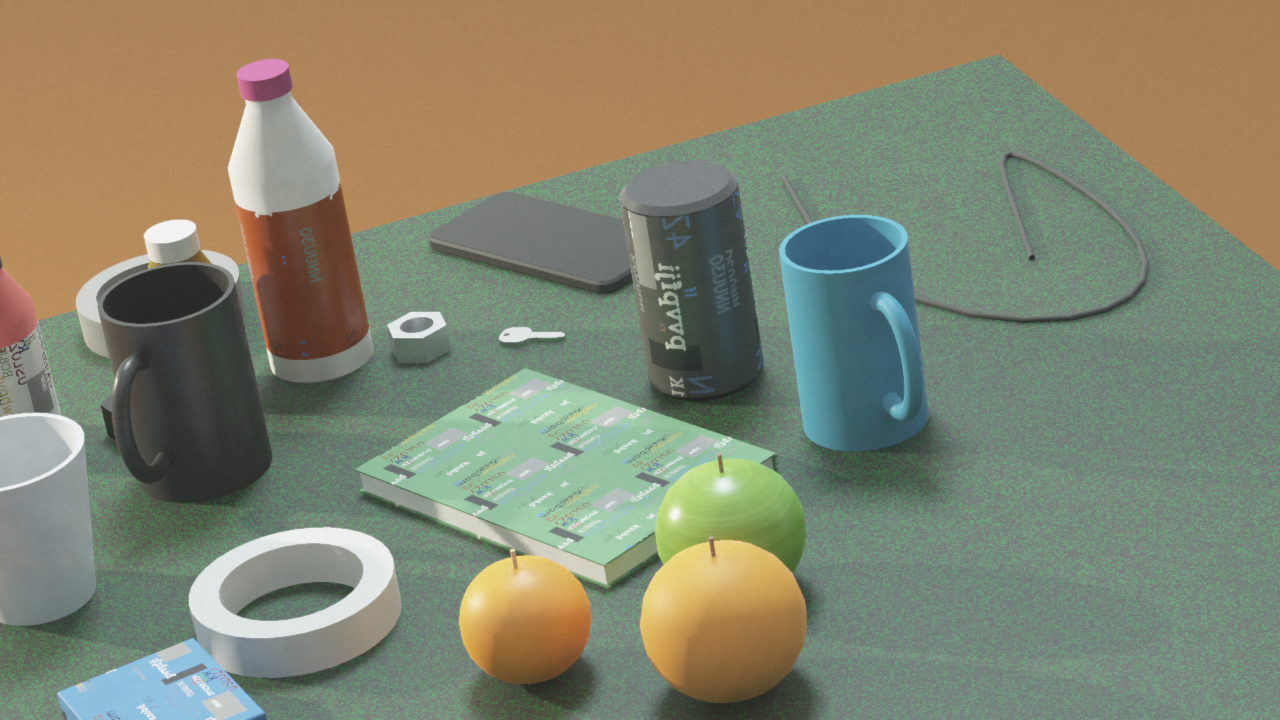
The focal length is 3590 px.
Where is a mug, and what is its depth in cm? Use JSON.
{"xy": [184, 383], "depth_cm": 195.9}
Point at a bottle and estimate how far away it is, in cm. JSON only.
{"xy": [296, 233], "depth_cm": 205.8}
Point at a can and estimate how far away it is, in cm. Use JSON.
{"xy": [692, 280], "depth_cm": 197.3}
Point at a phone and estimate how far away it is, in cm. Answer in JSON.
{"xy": [541, 241], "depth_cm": 220.9}
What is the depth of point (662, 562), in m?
1.812
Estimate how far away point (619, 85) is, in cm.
444.3
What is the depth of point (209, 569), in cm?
187.5
